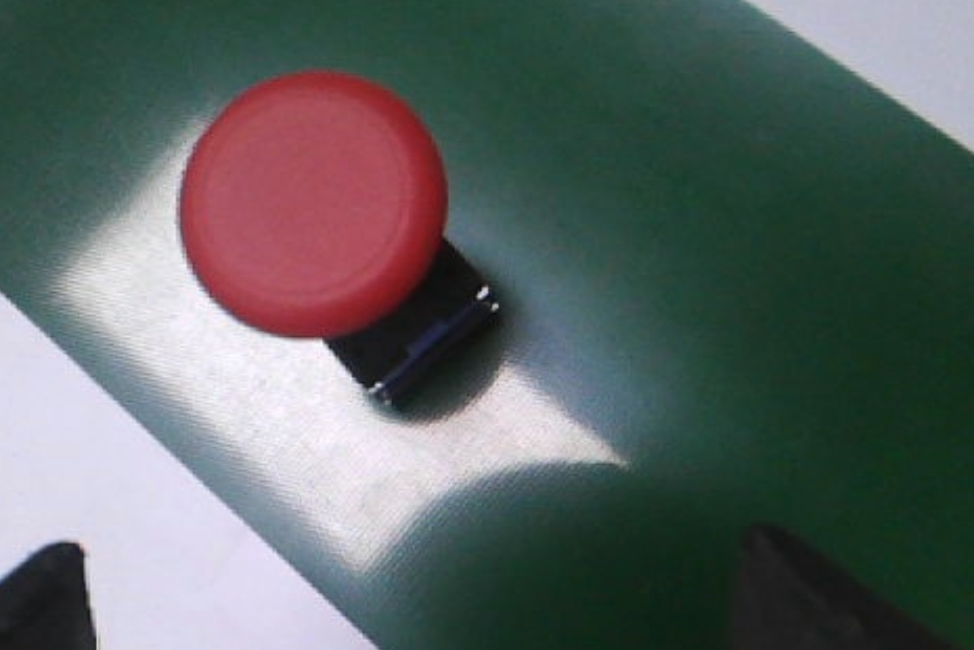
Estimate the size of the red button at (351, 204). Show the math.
Real size ≈ 3.6 cm
Edge pixels: (181, 204), (447, 204)
Size in pixels = 447 − 181 = 266 px
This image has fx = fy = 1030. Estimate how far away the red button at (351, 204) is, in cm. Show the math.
Distance = focal length × real size ÷ size in pixels = 1030 × 3.6 ÷ 266 = 13.9 cm
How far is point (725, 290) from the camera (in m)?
0.202
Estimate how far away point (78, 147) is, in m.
0.228
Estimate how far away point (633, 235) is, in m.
0.207
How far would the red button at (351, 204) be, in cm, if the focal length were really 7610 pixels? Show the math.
Distance = focal length × real size ÷ size in pixels = 7610 × 3.6 ÷ 266 = 103.0 cm
